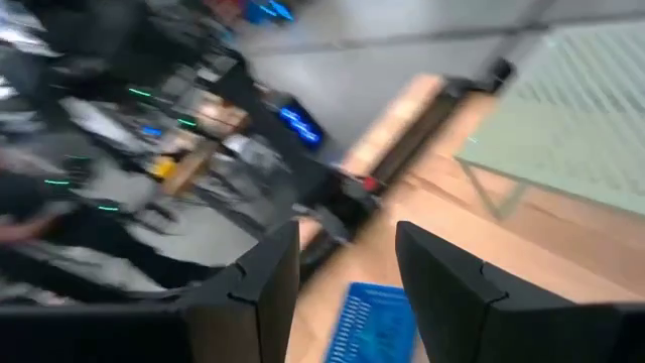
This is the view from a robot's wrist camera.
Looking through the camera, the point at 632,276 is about 0.35 m away.
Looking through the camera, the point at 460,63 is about 2.21 m away.
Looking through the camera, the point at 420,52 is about 2.62 m away.
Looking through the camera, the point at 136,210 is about 1.82 m away.
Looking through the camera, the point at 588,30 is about 0.40 m away.
